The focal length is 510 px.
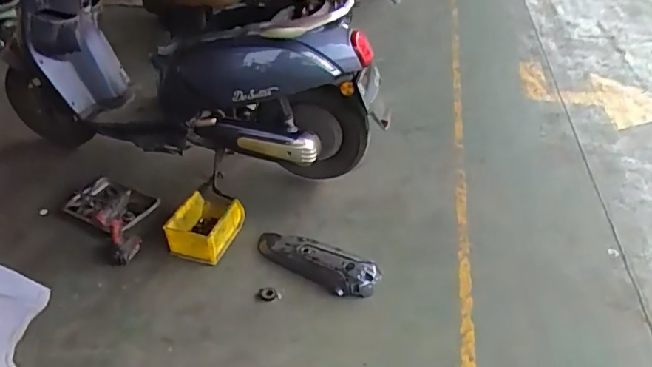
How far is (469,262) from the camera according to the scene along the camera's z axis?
72.77 inches

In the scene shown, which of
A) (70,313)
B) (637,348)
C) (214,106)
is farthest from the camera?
(214,106)

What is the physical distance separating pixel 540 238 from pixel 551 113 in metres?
0.964

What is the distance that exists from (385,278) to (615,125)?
5.082 ft

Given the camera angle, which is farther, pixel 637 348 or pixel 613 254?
pixel 613 254

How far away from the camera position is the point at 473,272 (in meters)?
1.827

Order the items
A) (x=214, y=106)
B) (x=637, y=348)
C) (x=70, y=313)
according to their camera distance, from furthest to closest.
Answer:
(x=214, y=106) → (x=70, y=313) → (x=637, y=348)

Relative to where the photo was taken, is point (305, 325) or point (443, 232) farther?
point (443, 232)

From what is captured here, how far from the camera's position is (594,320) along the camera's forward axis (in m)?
1.654

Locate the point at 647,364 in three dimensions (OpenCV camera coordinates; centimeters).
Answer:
(96.2, 54.1, 151.5)

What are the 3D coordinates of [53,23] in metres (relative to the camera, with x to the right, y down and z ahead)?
(-1.077, -0.633, 1.999)

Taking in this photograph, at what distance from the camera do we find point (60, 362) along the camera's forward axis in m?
1.592

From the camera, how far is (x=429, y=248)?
191.6cm

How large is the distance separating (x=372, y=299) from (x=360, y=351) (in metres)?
0.214

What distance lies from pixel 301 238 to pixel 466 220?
0.638m

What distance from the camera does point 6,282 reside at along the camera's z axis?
335 millimetres

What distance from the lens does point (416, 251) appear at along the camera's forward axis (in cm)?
190.6

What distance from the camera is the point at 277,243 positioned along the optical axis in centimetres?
191.5

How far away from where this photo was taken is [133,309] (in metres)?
1.733

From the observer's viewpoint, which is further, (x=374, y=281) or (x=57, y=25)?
(x=57, y=25)

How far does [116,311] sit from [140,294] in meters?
0.095

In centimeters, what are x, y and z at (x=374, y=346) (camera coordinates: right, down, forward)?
(15.3, 51.6, 160.1)

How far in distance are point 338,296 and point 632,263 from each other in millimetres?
1067
